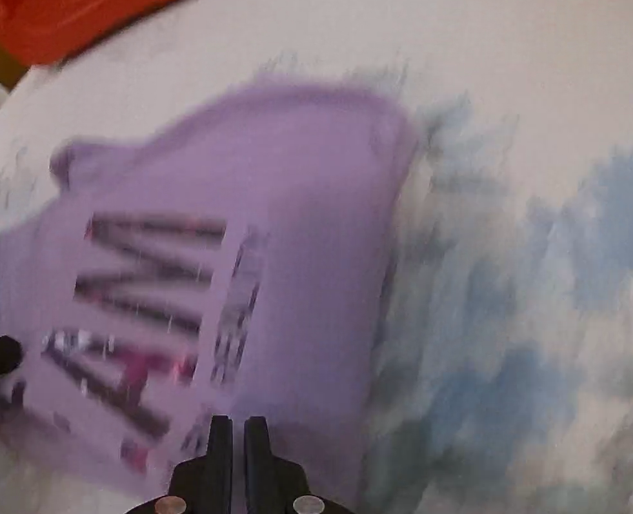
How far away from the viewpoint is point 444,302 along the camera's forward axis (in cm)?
14.4

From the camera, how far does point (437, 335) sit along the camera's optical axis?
0.139m

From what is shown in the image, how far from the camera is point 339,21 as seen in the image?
0.249 m

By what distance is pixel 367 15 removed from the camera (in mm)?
245

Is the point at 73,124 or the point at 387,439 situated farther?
the point at 73,124

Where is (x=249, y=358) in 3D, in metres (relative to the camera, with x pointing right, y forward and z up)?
(-0.022, 0.126, -0.033)

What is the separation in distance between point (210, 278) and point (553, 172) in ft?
0.517

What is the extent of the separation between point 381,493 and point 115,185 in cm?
18.8

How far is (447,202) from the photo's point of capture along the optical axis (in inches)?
6.41

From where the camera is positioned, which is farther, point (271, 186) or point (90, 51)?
point (90, 51)

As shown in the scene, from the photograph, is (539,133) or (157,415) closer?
(157,415)

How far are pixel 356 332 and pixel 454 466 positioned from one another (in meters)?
0.058

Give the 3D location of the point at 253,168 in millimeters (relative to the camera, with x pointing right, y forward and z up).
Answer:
(-24, 156, 36)

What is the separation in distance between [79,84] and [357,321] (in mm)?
403

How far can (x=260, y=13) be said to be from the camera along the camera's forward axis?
287 millimetres

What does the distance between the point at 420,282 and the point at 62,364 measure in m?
0.162

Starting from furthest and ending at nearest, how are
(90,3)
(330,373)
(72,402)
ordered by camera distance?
(90,3), (72,402), (330,373)

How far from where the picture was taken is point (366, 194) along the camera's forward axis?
138mm

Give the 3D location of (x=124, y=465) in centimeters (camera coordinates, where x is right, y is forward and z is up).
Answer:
(-7.7, 13.3, -8.5)

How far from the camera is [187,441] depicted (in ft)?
0.403

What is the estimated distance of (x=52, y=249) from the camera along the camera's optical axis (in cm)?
18.4

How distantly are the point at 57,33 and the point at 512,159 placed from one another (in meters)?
0.475

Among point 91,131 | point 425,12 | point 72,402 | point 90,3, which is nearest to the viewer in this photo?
point 72,402
